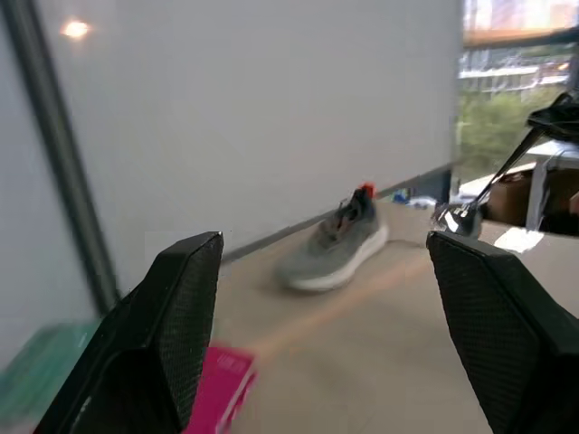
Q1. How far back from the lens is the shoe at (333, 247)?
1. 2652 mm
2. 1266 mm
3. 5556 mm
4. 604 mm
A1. 4

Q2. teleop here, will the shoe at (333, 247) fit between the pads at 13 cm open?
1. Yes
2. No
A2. 1

